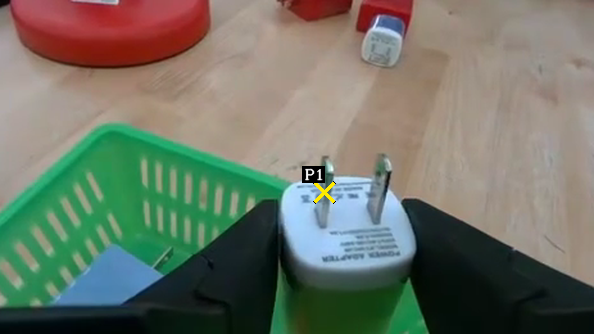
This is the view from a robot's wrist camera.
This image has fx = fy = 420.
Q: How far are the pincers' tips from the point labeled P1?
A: 2.1 centimetres
